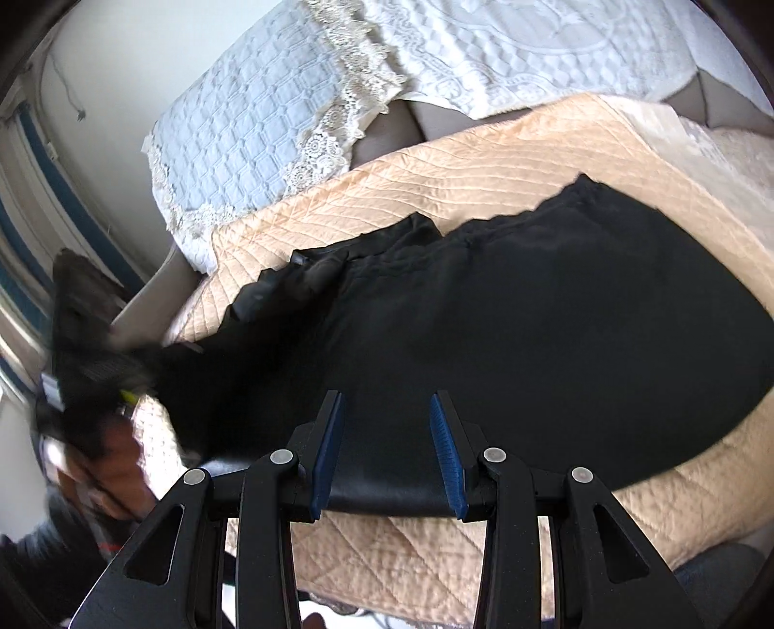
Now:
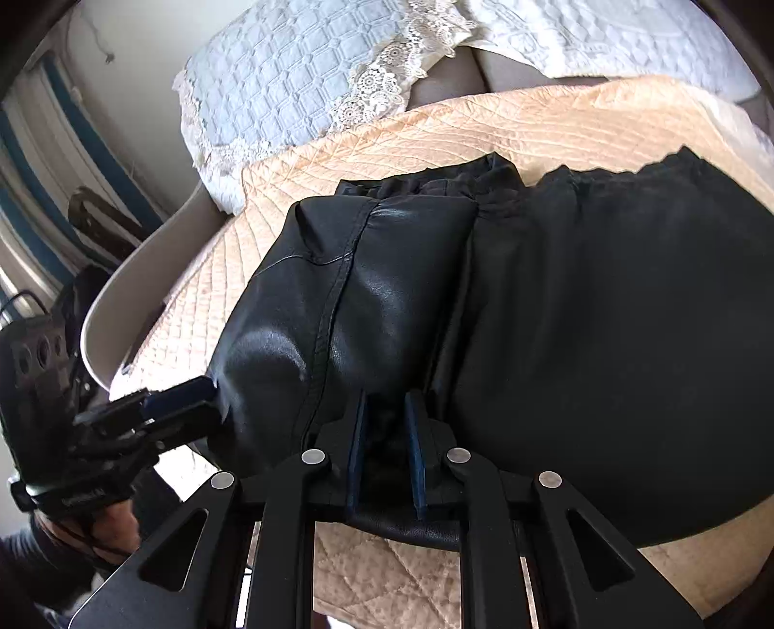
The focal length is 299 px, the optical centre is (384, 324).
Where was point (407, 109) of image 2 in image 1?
[350, 169]
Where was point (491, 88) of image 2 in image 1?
[425, 136]
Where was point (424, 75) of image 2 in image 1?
[362, 135]
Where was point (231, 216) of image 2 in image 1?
[205, 275]
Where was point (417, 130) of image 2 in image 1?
[360, 187]
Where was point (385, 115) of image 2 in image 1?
[331, 176]
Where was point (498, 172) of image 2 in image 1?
[416, 232]
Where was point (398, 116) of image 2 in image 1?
[343, 176]
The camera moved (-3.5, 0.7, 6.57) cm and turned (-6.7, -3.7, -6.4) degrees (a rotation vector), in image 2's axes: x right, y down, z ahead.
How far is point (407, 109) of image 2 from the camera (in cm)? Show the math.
Match in image 1: (350, 169)
Lens distortion: too large to triangulate
Estimated depth ≈ 41.1 cm
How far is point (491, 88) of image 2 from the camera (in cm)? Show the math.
Match in image 1: (425, 136)
Lens distortion: too large to triangulate
Estimated depth ≈ 38.4 cm
